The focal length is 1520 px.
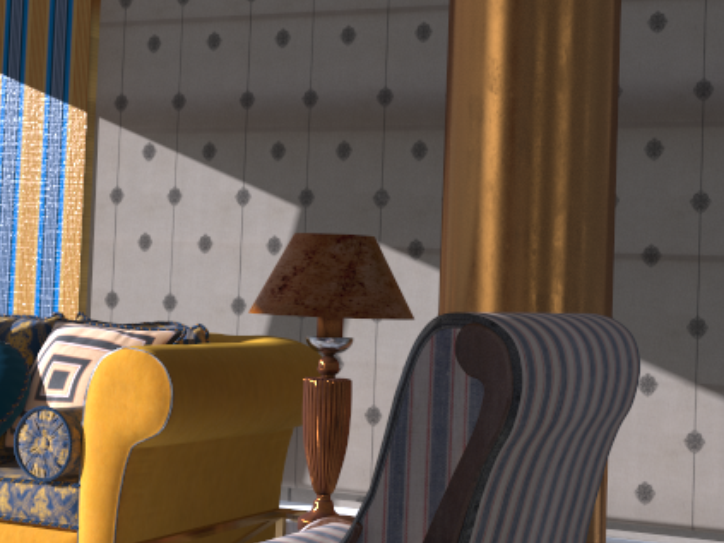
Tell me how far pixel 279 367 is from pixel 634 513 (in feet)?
5.89

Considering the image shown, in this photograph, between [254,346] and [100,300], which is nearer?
[254,346]

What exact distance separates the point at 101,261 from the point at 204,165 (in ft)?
2.24

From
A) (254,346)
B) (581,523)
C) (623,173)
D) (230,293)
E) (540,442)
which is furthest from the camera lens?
(230,293)

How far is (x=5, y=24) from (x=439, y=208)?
239 cm

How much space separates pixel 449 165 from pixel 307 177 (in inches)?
85.8

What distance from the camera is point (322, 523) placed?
3.26 meters

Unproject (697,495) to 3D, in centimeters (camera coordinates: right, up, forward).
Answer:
(125, -84, 579)

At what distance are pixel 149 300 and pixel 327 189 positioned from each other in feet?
3.30

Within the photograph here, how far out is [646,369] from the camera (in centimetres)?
587

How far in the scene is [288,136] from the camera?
21.4 ft

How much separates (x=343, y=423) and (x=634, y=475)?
2180mm

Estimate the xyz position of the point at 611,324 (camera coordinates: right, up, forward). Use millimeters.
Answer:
(481, -101, 2959)

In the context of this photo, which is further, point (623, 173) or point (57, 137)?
point (57, 137)

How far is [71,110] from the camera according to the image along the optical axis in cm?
698

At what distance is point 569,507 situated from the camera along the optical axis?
288 cm

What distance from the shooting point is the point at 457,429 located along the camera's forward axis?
239cm

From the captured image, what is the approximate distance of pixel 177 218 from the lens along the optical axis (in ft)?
22.2

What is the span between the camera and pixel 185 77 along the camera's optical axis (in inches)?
266

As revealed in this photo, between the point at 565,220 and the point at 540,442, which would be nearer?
the point at 540,442

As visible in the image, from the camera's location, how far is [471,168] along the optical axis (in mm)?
4276

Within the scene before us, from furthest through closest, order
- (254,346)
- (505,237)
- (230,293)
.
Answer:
(230,293) > (254,346) > (505,237)

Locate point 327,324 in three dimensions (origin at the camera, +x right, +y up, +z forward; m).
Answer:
(-0.09, -0.14, 4.04)
